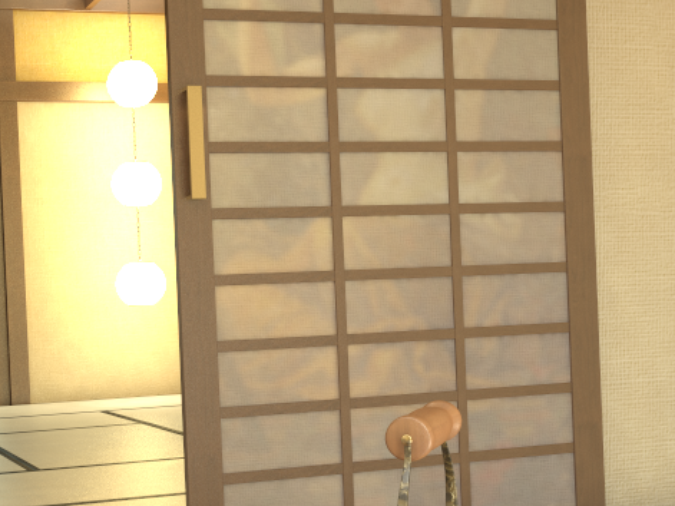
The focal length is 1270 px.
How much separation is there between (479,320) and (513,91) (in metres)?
0.69

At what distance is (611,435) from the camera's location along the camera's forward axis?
408cm

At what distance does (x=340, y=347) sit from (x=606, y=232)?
3.38ft

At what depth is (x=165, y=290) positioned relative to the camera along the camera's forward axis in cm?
962

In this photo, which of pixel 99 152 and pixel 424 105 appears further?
pixel 99 152

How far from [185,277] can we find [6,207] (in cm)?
604

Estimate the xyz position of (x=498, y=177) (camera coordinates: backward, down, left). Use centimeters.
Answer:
(-382, -22, -47)

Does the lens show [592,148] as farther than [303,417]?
Yes

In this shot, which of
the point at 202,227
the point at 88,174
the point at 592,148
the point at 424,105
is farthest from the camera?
the point at 88,174

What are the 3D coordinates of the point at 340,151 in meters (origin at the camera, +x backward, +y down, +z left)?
(-3.61, -0.28, -0.01)

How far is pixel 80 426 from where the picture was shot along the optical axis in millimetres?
7268

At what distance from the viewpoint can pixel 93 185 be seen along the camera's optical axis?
30.9 ft

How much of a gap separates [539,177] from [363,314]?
27.9 inches

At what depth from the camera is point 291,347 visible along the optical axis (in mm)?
3517

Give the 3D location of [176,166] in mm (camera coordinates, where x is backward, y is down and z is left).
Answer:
(-3395, -231, 430)

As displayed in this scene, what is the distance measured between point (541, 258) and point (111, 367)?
6.04 metres

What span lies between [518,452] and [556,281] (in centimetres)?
52

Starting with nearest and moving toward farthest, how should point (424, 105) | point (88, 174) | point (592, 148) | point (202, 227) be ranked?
point (202, 227) → point (424, 105) → point (592, 148) → point (88, 174)

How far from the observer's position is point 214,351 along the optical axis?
3415mm

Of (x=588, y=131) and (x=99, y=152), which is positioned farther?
(x=99, y=152)

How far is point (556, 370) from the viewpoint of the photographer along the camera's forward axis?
12.7 feet

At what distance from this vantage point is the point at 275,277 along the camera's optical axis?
351 cm

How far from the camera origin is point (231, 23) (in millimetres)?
3492
